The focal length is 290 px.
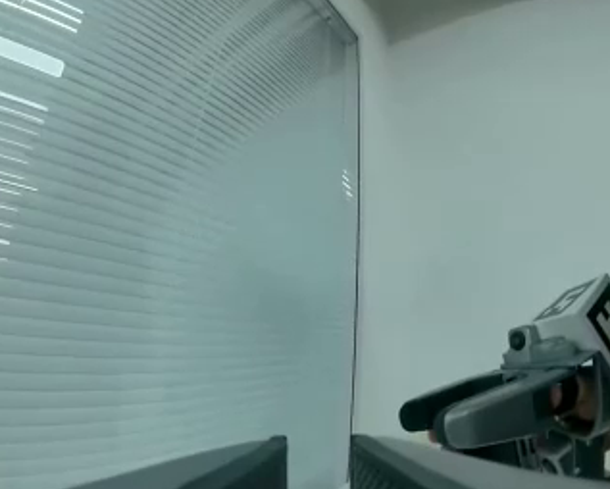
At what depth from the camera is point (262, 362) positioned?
20.90 inches

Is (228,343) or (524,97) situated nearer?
(228,343)

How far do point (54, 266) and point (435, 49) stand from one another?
5.275ft

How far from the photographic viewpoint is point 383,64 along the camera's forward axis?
51.16 inches

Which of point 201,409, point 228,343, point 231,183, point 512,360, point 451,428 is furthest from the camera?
point 231,183

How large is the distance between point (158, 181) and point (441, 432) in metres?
0.486

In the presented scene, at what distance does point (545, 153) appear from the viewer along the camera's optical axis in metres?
0.798

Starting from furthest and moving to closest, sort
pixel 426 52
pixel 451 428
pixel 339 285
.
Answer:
pixel 426 52
pixel 339 285
pixel 451 428

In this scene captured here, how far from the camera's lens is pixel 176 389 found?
39.4cm

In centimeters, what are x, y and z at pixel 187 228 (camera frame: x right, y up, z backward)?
(-19.4, 3.0, -46.8)

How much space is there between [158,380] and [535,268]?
981 mm

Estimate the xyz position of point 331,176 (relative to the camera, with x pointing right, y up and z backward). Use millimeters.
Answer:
(75, 195, -826)

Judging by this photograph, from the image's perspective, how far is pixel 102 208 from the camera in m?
0.369

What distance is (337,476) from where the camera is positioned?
0.625 m

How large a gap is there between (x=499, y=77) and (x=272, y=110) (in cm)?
96.6

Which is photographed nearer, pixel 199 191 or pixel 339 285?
pixel 199 191

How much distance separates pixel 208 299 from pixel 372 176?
0.718m

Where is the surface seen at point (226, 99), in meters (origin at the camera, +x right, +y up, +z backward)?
(-0.161, 0.302, -0.575)

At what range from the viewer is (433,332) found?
0.765m

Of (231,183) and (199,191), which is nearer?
(199,191)

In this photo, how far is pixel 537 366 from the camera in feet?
0.552

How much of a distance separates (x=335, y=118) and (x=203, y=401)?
856 mm

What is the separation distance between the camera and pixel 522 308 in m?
0.711
